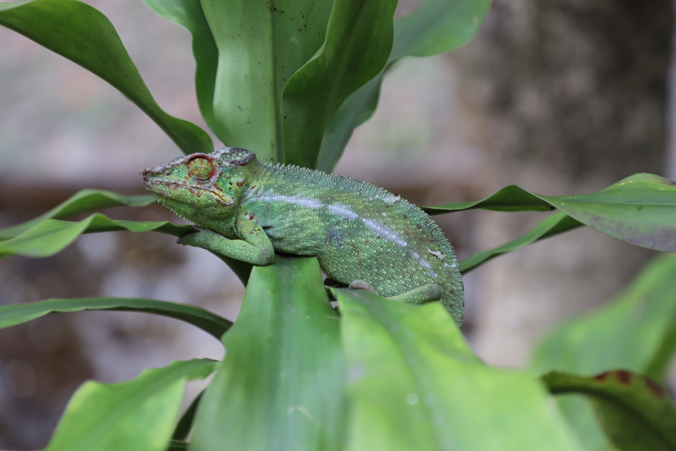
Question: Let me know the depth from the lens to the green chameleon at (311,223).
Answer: 35.5 cm.

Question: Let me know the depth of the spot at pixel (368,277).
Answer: 35.5 cm.

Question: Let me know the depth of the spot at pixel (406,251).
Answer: 34.8 cm.

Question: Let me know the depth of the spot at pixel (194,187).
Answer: 35.5 cm.

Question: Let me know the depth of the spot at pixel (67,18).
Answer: 30.0 cm.

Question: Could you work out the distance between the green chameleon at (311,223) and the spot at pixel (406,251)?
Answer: 5.3 cm.

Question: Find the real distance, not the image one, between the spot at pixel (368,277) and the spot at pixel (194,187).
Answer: 10.6 cm.

